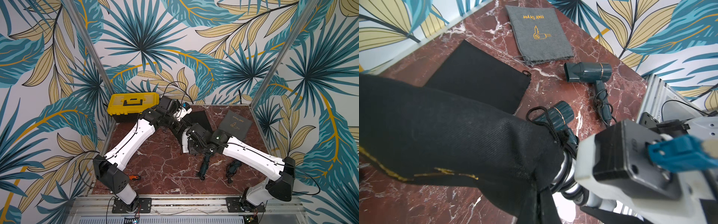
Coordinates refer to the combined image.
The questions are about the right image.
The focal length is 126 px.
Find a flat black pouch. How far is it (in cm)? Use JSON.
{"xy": [479, 75], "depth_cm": 38.2}
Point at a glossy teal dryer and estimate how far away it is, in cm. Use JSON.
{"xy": [560, 116], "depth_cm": 34.1}
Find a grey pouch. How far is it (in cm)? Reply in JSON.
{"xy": [539, 35], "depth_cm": 48.9}
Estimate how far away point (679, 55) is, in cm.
48.0
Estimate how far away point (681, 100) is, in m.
0.563
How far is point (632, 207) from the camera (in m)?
0.075
